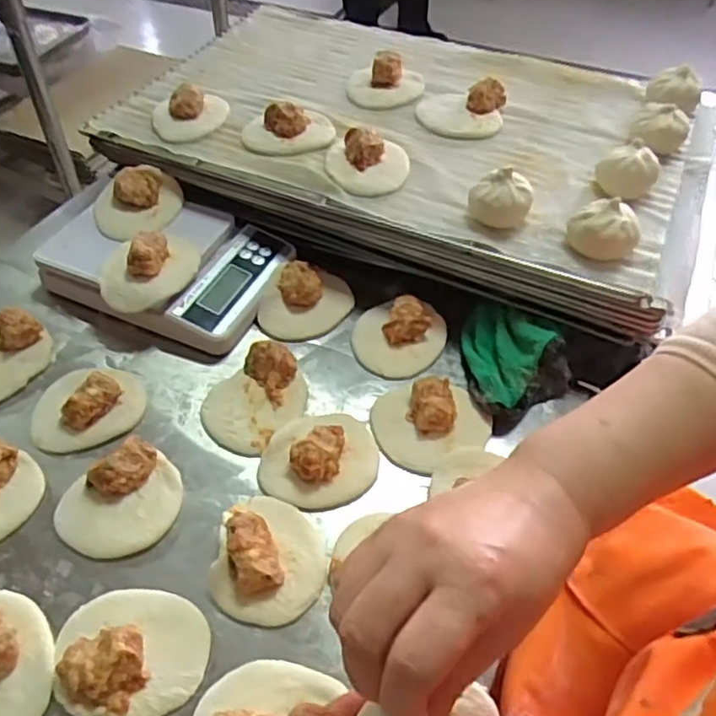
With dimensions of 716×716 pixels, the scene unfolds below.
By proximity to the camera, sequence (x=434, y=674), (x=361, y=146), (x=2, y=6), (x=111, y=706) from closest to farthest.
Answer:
(x=434, y=674) < (x=111, y=706) < (x=361, y=146) < (x=2, y=6)

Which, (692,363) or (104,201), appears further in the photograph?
(104,201)

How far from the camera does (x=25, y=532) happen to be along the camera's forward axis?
46.9 cm

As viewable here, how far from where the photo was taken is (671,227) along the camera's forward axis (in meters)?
0.604

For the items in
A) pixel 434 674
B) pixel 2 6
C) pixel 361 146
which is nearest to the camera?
pixel 434 674

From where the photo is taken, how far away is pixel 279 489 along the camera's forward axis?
0.496 meters

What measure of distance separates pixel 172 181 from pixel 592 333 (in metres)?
0.444

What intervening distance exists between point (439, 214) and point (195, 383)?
275mm

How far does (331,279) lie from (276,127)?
175 mm

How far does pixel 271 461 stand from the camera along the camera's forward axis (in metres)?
0.509

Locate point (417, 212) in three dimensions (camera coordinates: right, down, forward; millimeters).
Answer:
(56, -136, 612)

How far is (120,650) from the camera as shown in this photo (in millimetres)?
385

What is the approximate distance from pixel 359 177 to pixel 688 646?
0.473m

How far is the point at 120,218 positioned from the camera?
2.170 feet

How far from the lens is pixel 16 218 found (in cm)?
212.4

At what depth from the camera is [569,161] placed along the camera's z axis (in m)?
0.689

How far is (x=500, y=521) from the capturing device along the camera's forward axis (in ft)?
0.944

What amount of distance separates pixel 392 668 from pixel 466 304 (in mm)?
447

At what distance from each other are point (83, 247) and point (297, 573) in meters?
0.397

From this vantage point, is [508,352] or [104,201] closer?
[508,352]

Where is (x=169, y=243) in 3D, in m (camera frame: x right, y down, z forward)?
(-0.182, -0.111, 0.617)

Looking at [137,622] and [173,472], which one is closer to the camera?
[137,622]

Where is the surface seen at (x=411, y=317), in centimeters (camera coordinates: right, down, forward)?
(4.9, -3.7, 59.8)
